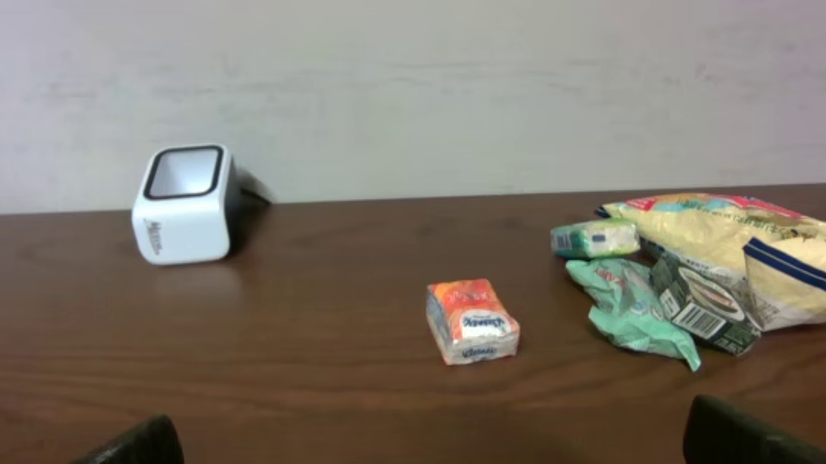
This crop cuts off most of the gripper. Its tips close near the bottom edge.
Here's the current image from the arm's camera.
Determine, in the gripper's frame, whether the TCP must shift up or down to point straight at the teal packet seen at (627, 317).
down
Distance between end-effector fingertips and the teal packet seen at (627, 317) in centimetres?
31.1
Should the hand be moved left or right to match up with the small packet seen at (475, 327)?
right
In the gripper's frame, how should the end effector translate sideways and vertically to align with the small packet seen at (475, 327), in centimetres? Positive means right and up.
(3.7, -11.1)
